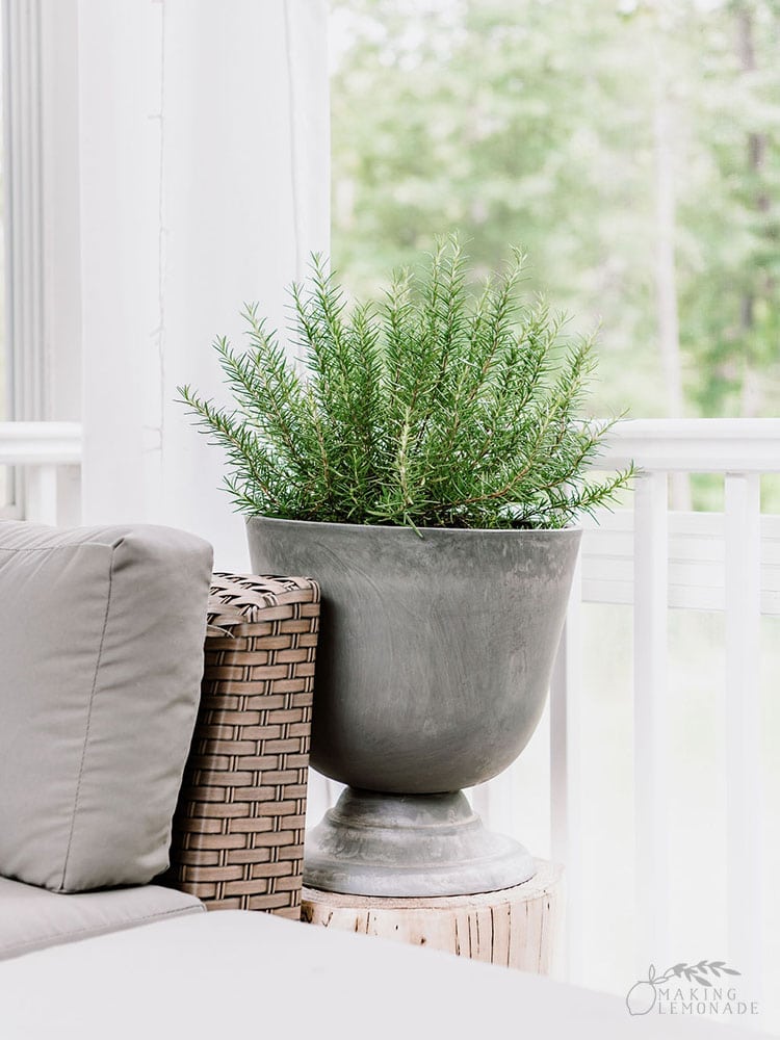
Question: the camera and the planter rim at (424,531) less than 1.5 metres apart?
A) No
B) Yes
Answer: A

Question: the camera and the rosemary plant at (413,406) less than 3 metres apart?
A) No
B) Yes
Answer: B

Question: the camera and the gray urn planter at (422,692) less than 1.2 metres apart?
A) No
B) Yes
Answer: A

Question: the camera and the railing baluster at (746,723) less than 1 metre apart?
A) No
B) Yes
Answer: A

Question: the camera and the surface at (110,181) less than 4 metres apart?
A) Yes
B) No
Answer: A

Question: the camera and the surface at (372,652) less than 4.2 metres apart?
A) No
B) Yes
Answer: B

